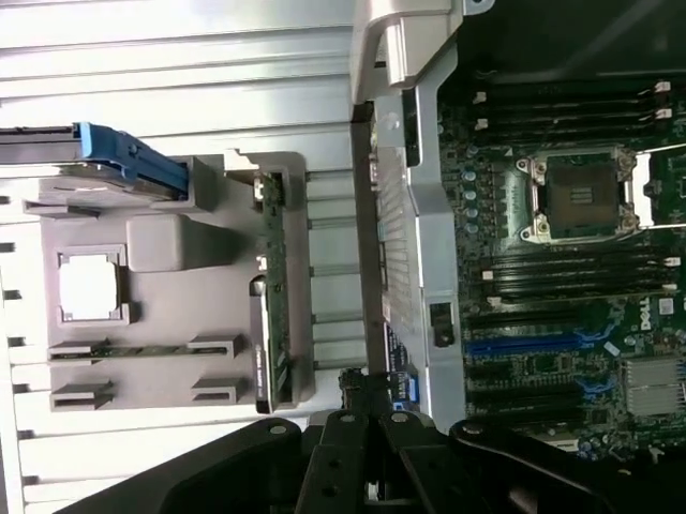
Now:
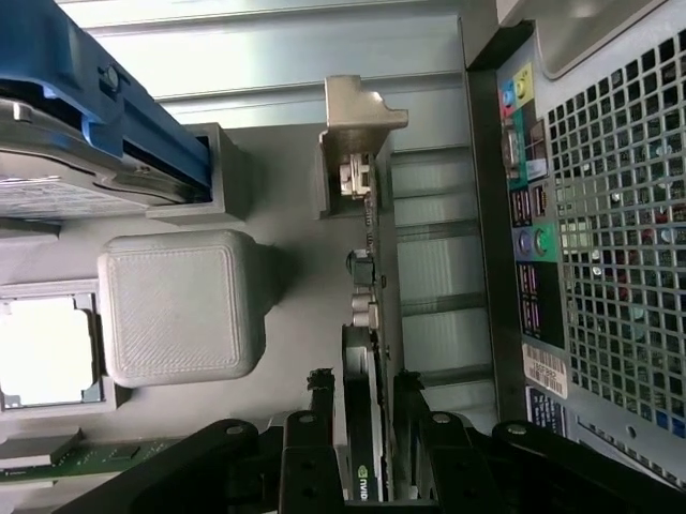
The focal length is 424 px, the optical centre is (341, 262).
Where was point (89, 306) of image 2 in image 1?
[115, 261]
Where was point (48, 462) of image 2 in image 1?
[89, 350]
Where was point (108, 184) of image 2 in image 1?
[130, 191]
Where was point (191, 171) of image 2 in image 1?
[175, 183]
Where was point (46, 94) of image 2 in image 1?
[110, 162]
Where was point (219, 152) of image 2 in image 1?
[192, 172]
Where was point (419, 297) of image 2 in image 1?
[322, 265]
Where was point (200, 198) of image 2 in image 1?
[183, 197]
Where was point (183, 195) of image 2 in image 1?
[171, 196]
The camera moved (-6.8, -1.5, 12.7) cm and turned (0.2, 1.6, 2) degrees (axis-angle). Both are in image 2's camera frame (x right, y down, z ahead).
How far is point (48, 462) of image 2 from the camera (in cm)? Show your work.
Match in image 1: (89, 350)
Lens distortion: small
Without the rotation = (89, 350) rotated by (-0.2, -1.6, -2) degrees = (76, 362)
Parallax in y = 362 - 462 = -100 px
Pixels from centre = 362 - 262 = 100 px
Depth = (focal length * move down - pixels from centre * move ahead) / parallax = (424 * (-1.5) - 100 * 12.7) / (-100) = (-636 - 1270) / (-100) = -1906 / (-100) = 19.1 cm
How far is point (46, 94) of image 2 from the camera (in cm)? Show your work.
Match in image 1: (110, 162)
Lens distortion: small
Without the rotation = (110, 162) rotated by (-0.2, -1.6, -2) degrees = (91, 170)
Parallax in y = 170 - 94 = 76 px
Pixels from centre = 170 - 262 = -92 px
Depth = (focal length * move down - pixels from centre * move ahead) / parallax = (424 * (-1.5) - (-92) * 12.7) / 76 = (-636 - (-1168.4)) / 76 = 532.4 / 76 = 7.0 cm
